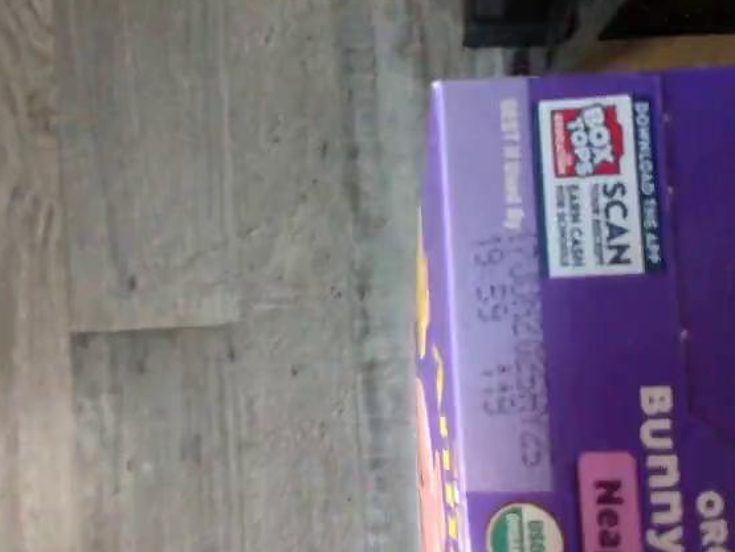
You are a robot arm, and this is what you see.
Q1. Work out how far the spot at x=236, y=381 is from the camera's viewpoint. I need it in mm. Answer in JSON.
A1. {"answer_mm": 403}

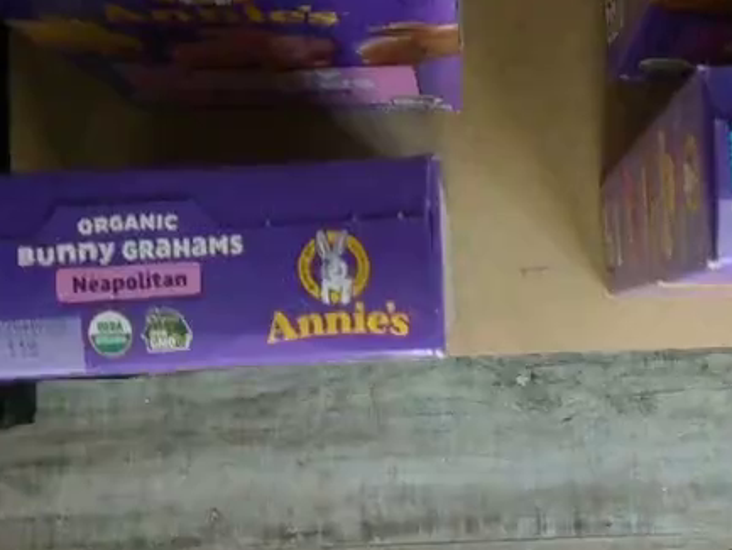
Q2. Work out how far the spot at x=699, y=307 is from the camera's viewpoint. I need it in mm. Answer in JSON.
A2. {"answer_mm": 411}

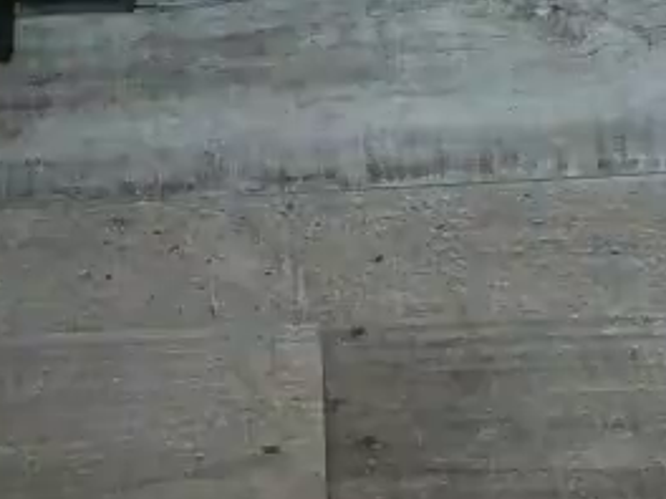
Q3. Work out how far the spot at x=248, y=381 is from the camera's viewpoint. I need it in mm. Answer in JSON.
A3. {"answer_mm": 664}

